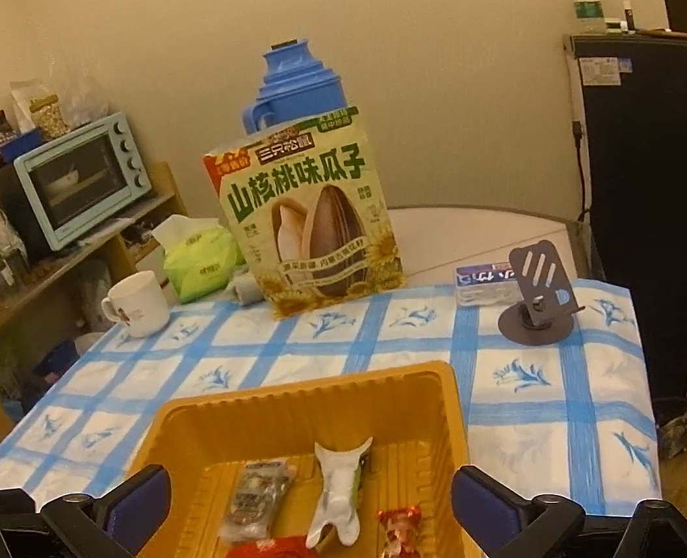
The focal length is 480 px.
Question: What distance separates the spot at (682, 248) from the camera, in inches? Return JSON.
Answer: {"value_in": 30.8}

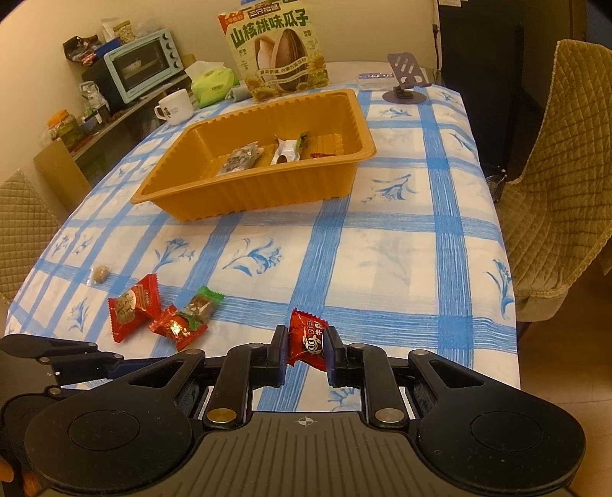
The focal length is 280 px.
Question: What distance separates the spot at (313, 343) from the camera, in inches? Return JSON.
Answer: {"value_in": 4.9}

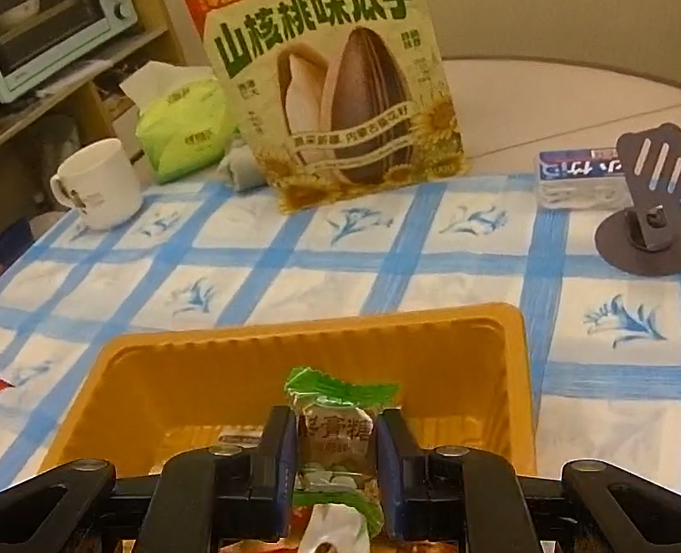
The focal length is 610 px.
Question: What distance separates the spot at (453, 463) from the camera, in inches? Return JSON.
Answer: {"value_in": 3.7}

